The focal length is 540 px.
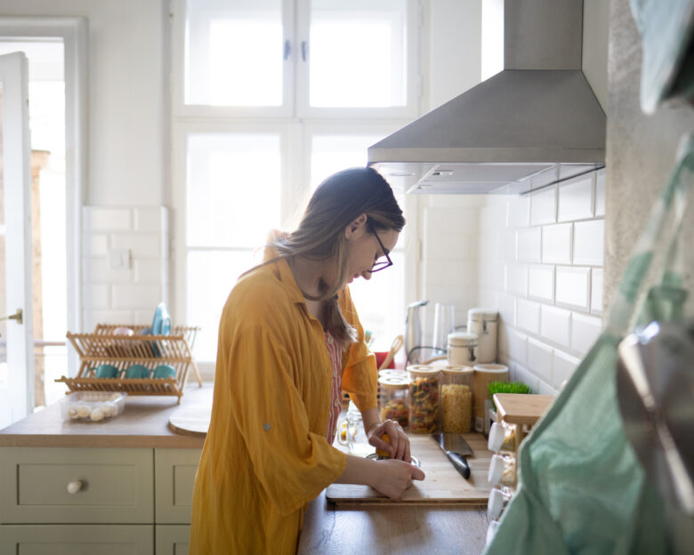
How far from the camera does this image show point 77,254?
245 cm

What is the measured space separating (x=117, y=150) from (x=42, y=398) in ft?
6.14

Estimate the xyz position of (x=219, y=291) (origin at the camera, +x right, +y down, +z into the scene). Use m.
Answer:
(-0.61, 0.07, 2.60)

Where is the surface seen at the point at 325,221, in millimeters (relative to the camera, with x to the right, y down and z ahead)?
(-49, -126, 1229)

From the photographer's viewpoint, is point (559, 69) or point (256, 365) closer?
point (256, 365)

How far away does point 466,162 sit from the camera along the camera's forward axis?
112 centimetres

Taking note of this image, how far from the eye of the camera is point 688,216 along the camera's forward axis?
37 cm

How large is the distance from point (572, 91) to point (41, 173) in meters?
2.77

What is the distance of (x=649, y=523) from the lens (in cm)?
42

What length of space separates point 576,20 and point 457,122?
1.44ft

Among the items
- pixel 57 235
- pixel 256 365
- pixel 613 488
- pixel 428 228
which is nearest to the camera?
pixel 613 488

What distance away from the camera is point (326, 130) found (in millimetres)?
2502

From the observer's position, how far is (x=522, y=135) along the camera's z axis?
111 cm

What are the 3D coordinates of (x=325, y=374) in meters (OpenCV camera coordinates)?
(-0.05, 0.22, 1.25)

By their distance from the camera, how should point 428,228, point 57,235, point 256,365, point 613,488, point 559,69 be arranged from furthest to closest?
point 57,235
point 428,228
point 559,69
point 256,365
point 613,488

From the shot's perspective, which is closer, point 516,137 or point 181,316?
point 516,137

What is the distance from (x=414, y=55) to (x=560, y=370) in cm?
163

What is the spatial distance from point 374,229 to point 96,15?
1934 millimetres

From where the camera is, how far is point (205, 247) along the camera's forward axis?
2.55 metres

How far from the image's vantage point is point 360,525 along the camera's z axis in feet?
3.65

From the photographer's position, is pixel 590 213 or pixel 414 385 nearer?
pixel 590 213

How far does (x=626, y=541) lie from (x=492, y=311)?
167 centimetres

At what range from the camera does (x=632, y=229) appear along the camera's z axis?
0.51 m
